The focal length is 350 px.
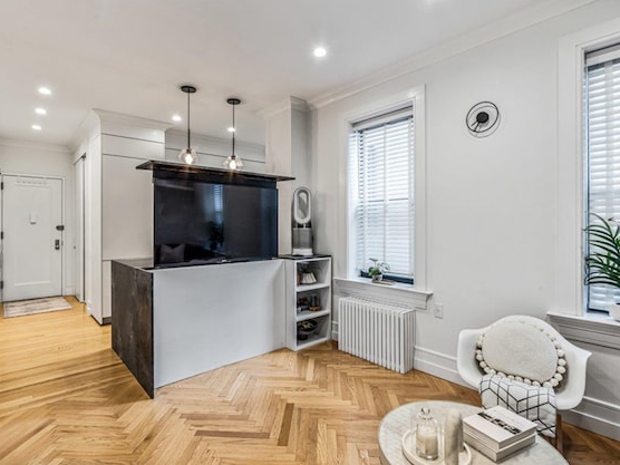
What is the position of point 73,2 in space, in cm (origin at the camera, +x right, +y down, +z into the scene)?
(-153, -148, 228)

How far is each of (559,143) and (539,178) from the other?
248 mm

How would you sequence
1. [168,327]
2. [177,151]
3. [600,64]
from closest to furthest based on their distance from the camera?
[600,64] < [168,327] < [177,151]

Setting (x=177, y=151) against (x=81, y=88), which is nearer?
(x=81, y=88)

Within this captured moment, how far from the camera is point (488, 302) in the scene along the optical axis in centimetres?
268

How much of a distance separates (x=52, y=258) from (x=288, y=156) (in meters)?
4.92

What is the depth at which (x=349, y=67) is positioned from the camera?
3245mm

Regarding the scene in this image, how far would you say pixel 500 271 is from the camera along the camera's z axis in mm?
2625

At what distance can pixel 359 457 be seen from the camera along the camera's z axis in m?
1.96

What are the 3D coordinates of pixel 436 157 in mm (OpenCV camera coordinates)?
(1066, -630, 2984)

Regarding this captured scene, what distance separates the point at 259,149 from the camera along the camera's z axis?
6446 millimetres

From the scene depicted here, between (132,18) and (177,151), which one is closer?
(132,18)

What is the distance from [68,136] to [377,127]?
4.94 m

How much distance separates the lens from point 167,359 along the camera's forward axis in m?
2.84

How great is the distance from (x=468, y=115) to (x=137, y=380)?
135 inches

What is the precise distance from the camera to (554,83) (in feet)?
7.66

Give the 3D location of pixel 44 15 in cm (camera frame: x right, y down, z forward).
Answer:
(-181, -148, 241)

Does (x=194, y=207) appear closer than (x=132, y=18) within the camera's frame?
No

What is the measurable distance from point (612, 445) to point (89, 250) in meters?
5.81

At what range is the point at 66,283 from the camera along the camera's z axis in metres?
6.29

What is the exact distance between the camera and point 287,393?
107 inches

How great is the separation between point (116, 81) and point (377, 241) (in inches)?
121

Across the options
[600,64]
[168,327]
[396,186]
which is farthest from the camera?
[396,186]
